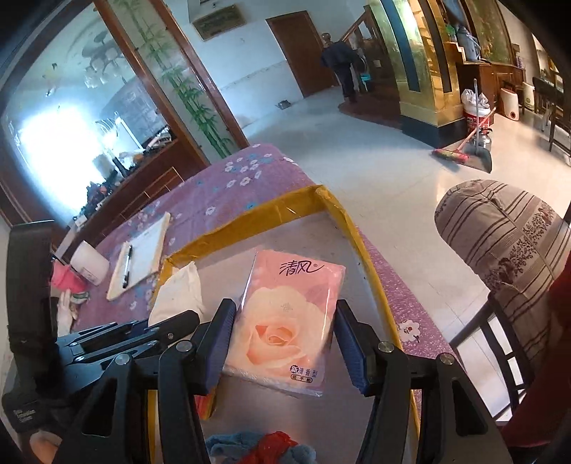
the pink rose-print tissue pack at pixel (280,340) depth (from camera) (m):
0.100
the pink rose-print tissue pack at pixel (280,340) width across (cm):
4.8
